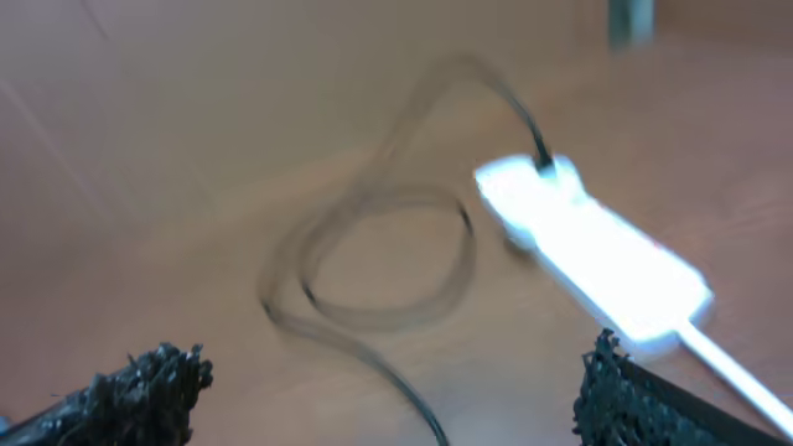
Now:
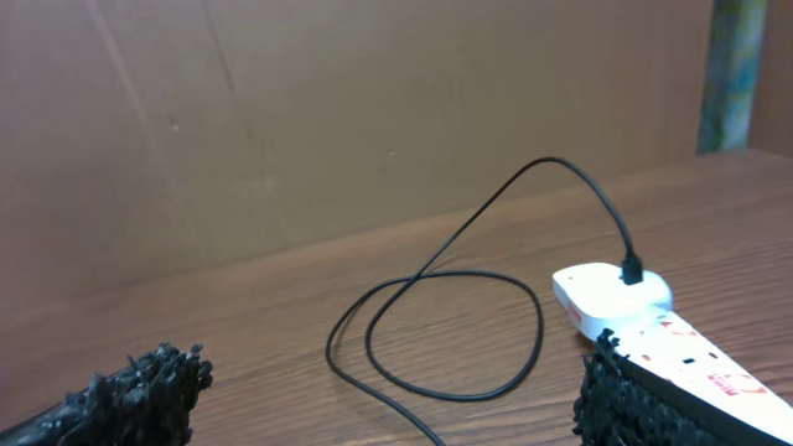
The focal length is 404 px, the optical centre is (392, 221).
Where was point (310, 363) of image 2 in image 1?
[251, 319]
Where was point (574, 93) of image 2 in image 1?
out of view
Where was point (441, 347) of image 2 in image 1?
[380, 277]
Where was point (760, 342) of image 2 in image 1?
[665, 216]
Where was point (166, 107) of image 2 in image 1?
[24, 69]
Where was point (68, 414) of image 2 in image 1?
on the gripper
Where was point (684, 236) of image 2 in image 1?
[599, 128]
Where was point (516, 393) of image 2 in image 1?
[454, 306]
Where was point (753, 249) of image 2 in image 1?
[659, 131]
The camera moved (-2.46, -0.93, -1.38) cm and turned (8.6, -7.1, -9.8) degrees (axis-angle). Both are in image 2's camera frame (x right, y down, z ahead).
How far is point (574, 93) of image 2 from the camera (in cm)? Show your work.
In image 1: out of view, so can't triangulate
Estimated depth ~ 58.9 cm
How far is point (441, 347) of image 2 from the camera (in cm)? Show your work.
In image 1: (380, 277)
Lens distortion: small
Corrected for the turn = (380, 277) rotated by (-8.6, 7.1, 9.8) degrees = (415, 342)
Disparity in x = 415 - 441 = -26 px
Pixels from centre = 415 - 392 = 23 px
Depth = (focal length * move right - pixels from centre * move ahead) / disparity = (404 * (-2.46) - 23 * (-1.38)) / (-26) = (-993.84 - (-31.74)) / (-26) = -962.1 / (-26) = 37.0 cm
